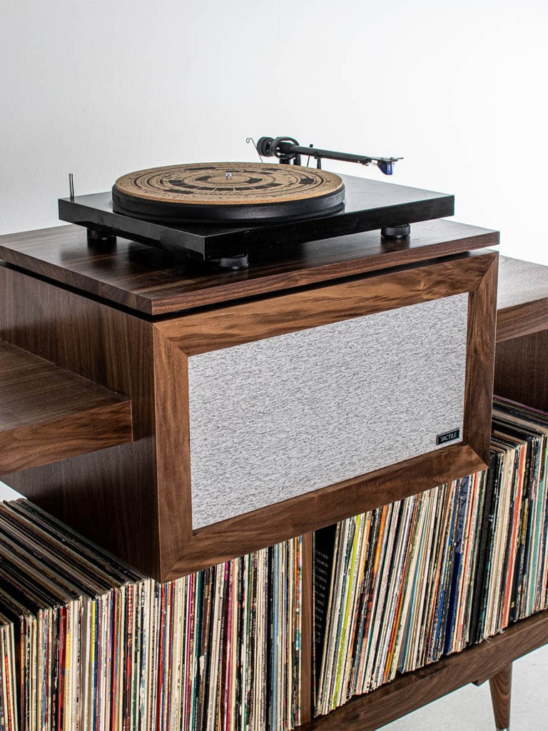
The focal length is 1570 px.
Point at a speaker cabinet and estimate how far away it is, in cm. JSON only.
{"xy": [324, 399], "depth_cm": 203.2}
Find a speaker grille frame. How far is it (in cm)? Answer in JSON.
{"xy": [305, 318], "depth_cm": 197.5}
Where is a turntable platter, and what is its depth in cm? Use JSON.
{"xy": [226, 193], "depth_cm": 199.7}
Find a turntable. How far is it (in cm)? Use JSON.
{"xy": [249, 205], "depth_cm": 194.7}
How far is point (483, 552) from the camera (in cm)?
251.4
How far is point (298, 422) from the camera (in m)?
2.016
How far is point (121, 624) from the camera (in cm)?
203.0
